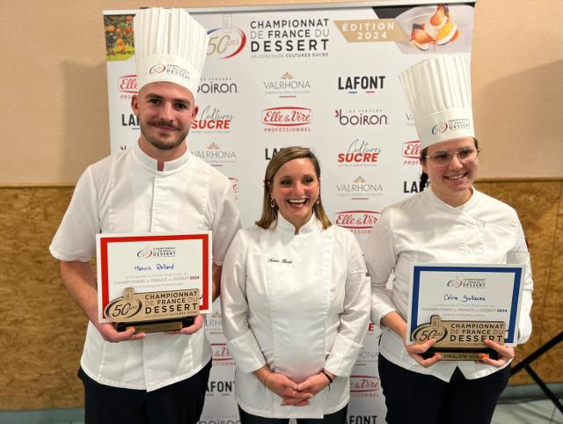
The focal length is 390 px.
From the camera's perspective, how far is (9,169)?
2.62m

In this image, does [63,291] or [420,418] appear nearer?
[420,418]

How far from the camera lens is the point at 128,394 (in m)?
1.51

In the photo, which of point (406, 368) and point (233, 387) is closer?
point (406, 368)

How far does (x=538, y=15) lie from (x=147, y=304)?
3.07 meters

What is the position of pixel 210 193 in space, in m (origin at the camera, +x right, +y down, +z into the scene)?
(-0.29, -0.07, 1.60)

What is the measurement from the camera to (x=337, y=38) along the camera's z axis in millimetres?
2314

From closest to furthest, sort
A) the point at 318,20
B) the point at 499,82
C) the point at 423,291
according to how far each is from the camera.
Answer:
the point at 423,291 → the point at 318,20 → the point at 499,82

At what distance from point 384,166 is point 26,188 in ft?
7.82

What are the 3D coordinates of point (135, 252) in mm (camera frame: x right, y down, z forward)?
(-511, 140, 1358)

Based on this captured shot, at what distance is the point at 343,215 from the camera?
253 centimetres

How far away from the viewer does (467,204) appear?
1.58 metres

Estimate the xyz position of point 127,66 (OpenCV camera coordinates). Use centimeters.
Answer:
(-93, -88, 235)

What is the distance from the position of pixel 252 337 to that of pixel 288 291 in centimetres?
25

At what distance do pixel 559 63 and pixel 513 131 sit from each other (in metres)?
0.55

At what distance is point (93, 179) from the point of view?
150 centimetres

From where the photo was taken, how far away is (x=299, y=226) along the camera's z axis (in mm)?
1646

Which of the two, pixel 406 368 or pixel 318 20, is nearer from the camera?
pixel 406 368

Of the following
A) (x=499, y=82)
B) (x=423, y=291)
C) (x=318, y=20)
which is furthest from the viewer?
(x=499, y=82)

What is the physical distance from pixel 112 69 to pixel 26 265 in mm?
1468

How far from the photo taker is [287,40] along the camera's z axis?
7.61ft

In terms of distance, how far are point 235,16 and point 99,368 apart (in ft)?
6.54

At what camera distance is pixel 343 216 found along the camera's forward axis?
2.53m
